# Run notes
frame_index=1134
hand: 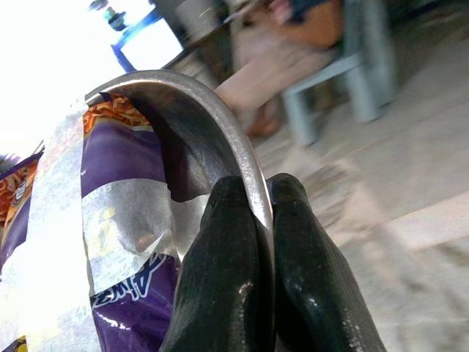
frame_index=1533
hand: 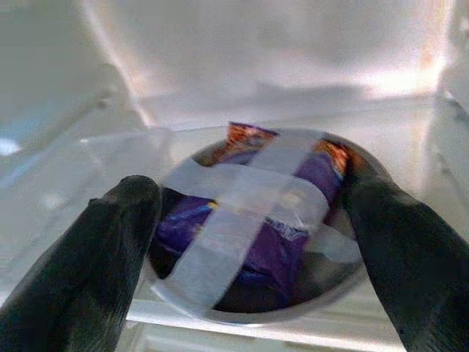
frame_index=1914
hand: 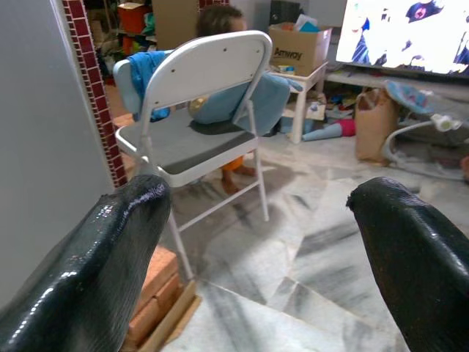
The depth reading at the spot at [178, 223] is 123.2 cm.
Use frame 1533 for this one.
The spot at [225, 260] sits 14.0 cm from the camera.
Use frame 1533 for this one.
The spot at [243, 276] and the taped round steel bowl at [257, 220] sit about 2.9 cm from each other.
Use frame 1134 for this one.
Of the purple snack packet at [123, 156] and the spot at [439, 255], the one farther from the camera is the spot at [439, 255].
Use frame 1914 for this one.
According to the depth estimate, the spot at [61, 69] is 52.7 cm from the camera.
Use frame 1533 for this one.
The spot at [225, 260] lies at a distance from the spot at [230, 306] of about 2.0 cm.
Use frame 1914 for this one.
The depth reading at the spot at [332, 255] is 108.6 cm.
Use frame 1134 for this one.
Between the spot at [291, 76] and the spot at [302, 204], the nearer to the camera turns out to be the spot at [302, 204].
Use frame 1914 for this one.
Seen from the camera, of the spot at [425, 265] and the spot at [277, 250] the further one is the spot at [277, 250].
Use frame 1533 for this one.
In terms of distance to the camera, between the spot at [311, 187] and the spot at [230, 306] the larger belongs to the spot at [311, 187].
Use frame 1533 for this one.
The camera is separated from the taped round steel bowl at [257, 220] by 15.2 cm.
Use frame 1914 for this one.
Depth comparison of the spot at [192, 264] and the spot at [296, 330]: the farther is the spot at [192, 264].
